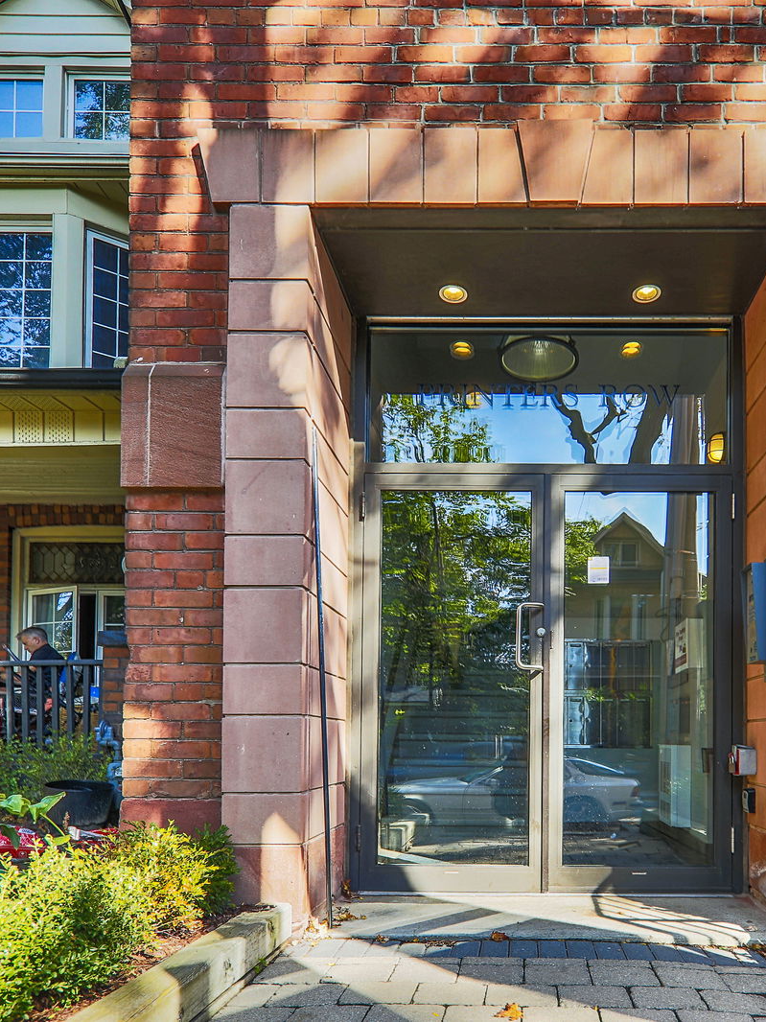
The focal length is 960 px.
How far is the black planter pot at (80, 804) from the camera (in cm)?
473.4
